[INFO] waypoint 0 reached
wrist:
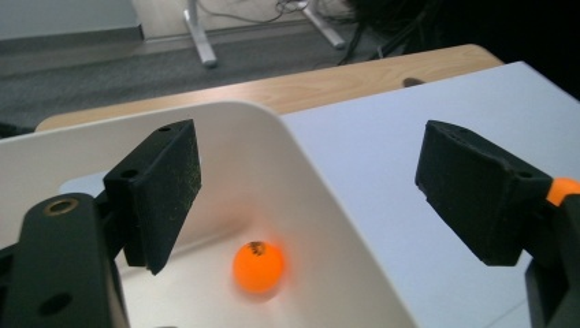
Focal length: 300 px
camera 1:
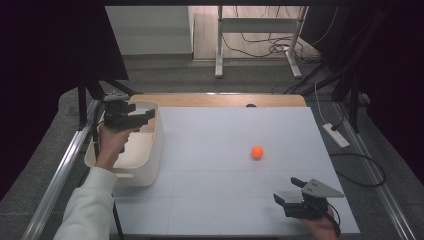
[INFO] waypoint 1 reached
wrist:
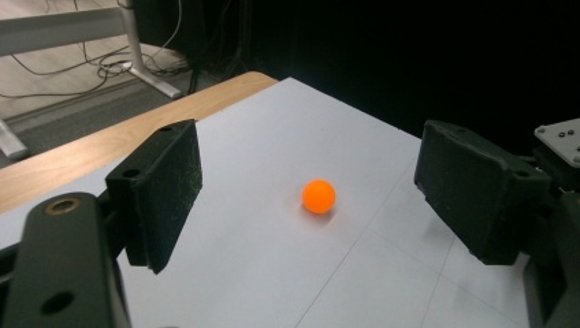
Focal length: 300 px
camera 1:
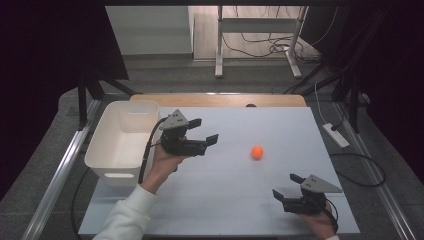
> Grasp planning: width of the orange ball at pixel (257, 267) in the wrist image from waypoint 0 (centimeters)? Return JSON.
{"result_cm": 4.3}
